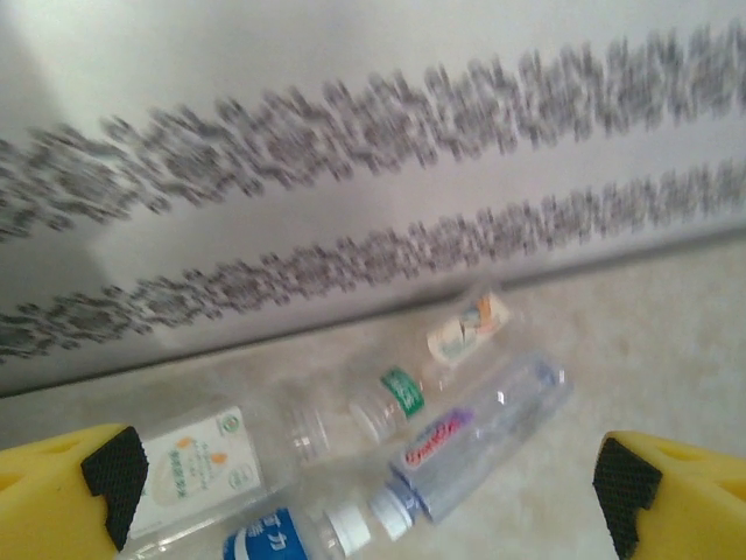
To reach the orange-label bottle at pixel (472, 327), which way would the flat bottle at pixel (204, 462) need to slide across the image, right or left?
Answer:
right
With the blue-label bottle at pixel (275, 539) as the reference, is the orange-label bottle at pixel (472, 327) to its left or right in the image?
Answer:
right
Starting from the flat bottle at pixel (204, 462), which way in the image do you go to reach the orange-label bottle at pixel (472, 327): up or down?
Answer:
up
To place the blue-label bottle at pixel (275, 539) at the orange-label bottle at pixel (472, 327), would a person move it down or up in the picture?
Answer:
up
